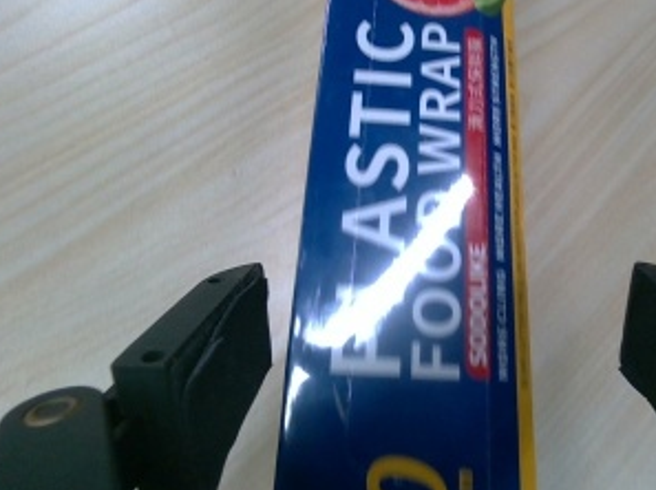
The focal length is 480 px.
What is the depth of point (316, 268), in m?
0.105
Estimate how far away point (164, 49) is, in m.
0.161
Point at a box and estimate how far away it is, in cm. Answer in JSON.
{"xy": [407, 420], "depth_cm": 9.7}
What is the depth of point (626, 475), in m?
0.150
